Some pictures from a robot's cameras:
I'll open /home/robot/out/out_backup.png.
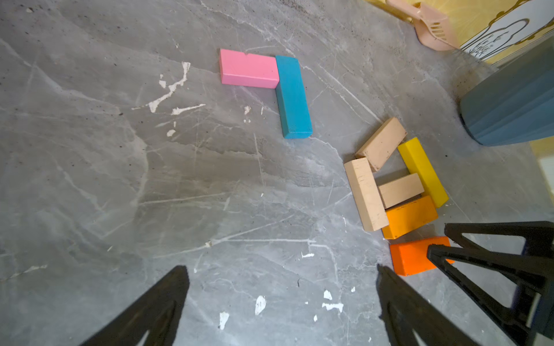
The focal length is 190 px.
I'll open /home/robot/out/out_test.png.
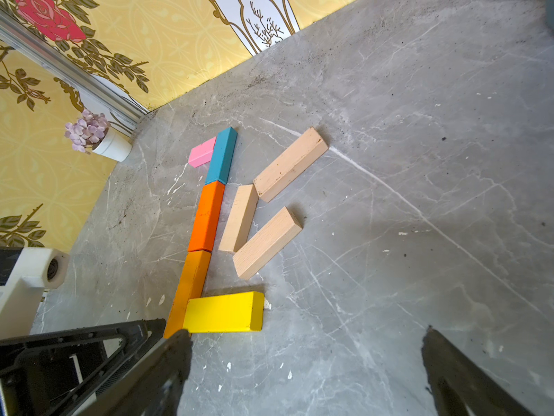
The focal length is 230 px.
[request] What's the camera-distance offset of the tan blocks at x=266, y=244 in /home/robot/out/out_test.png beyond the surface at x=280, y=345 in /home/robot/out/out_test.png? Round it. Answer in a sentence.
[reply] Along the optical axis, the tan blocks at x=266, y=244 in /home/robot/out/out_test.png is offset behind the surface at x=280, y=345 in /home/robot/out/out_test.png by 3 centimetres.
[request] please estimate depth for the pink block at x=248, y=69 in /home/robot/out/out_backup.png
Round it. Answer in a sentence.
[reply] The distance between the lens and the pink block at x=248, y=69 in /home/robot/out/out_backup.png is 20 centimetres.
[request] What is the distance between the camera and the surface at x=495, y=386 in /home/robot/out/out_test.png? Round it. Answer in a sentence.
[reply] Relative to the camera, the surface at x=495, y=386 in /home/robot/out/out_test.png sits at a depth of 6 centimetres.
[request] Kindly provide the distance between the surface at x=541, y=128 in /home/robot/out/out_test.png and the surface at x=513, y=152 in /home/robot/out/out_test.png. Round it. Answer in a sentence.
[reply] A straight line from the surface at x=541, y=128 in /home/robot/out/out_test.png to the surface at x=513, y=152 in /home/robot/out/out_test.png would be 2 centimetres long.
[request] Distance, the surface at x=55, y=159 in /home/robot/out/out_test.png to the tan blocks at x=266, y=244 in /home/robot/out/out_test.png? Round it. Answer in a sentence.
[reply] Between the surface at x=55, y=159 in /home/robot/out/out_test.png and the tan blocks at x=266, y=244 in /home/robot/out/out_test.png, the distance is 67 centimetres.
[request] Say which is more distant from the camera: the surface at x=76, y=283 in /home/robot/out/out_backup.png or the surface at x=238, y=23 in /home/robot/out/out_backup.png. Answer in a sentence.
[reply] Of the surface at x=76, y=283 in /home/robot/out/out_backup.png and the surface at x=238, y=23 in /home/robot/out/out_backup.png, the one with the larger depth is the surface at x=238, y=23 in /home/robot/out/out_backup.png.
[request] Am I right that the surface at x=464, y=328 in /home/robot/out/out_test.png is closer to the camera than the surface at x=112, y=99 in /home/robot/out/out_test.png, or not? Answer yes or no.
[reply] Yes
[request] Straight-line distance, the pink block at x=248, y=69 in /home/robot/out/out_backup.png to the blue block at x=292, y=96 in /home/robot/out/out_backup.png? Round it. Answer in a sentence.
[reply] The actual distance between the pink block at x=248, y=69 in /home/robot/out/out_backup.png and the blue block at x=292, y=96 in /home/robot/out/out_backup.png is close to 5 centimetres.
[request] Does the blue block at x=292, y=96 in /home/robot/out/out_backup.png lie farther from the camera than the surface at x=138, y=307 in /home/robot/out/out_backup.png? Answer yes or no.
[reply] Yes
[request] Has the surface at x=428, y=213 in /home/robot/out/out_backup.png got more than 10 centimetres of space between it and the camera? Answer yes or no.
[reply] Yes
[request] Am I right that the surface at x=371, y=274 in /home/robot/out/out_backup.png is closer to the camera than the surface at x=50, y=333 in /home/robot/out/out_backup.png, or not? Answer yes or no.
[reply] No
